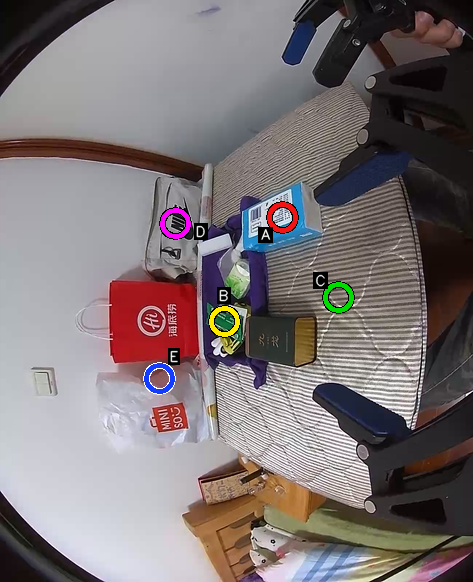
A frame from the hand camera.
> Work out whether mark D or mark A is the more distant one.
mark D
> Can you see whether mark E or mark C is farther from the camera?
mark E
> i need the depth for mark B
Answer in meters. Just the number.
0.496
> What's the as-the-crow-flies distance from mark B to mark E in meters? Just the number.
0.275
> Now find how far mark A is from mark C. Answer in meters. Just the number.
0.166
